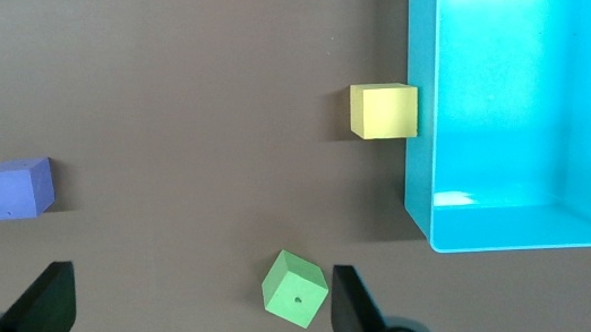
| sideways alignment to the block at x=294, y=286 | Right by 8.8 cm |
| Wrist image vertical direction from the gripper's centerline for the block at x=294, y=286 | Down |
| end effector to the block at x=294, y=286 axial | 36.0 cm |
